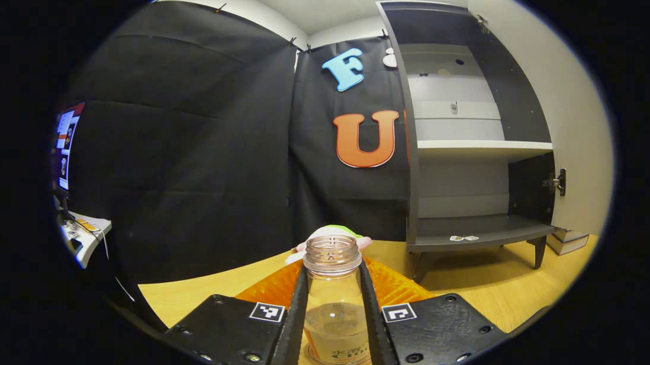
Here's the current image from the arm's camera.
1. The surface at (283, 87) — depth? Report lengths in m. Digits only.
0.880
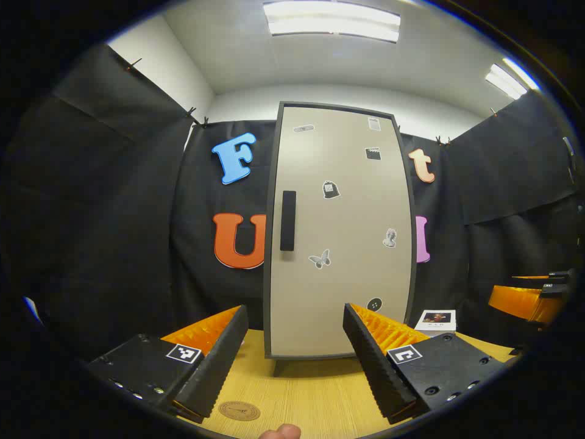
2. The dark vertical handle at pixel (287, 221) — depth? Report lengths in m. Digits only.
0.412
